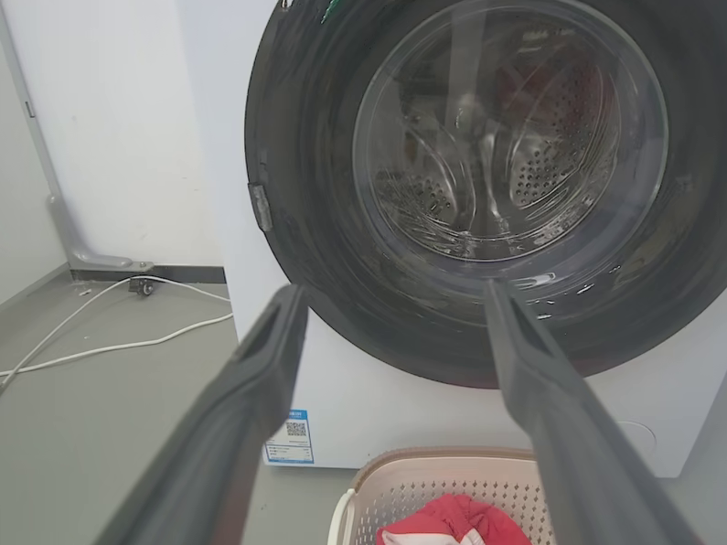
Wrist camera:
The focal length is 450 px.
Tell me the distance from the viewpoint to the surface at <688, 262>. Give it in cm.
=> That's 39.7 cm.
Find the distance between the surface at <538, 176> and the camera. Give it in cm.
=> The depth is 47.2 cm.
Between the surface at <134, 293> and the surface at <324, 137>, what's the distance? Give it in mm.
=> That's roughly 986 mm.
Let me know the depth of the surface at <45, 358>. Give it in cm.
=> The surface at <45, 358> sits about 100.4 cm away.
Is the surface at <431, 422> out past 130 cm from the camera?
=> No.
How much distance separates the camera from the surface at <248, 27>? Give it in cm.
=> Roughly 40.0 cm from the viewpoint.
